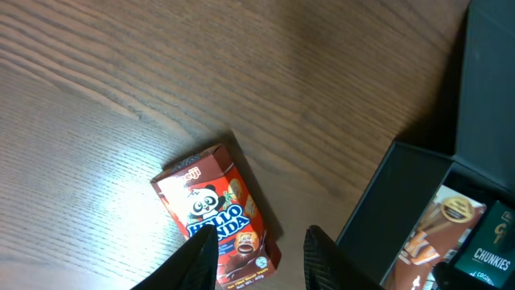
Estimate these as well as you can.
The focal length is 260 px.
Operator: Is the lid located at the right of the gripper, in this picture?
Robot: yes
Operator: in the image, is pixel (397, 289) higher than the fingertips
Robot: no
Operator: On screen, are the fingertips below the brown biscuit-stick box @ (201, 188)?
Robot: yes
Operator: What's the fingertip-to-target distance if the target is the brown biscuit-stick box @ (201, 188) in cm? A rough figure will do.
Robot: about 15cm
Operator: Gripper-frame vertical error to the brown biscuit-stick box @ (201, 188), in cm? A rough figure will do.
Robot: 7cm down
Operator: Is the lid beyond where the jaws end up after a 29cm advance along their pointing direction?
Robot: no
